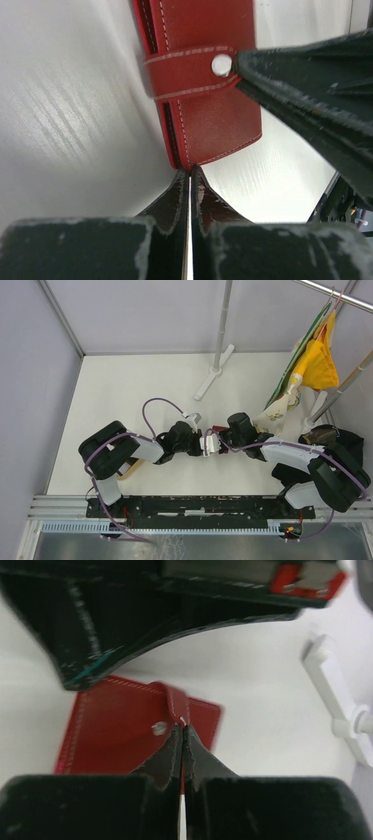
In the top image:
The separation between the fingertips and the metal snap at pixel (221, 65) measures 68 millimeters.
